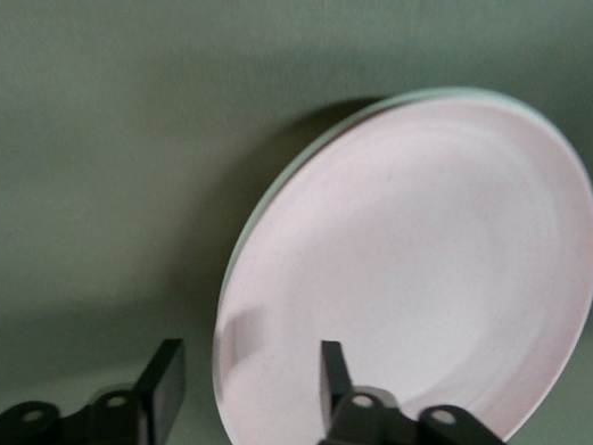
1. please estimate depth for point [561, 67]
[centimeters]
About 22.0 cm.
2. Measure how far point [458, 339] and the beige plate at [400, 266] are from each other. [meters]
About 0.060 m.
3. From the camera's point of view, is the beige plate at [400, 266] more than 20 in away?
Nope.
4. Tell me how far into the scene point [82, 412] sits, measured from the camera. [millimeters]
About 121 mm.
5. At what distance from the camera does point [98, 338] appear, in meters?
About 0.186 m.
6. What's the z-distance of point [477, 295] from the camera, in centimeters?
About 22.7 cm.
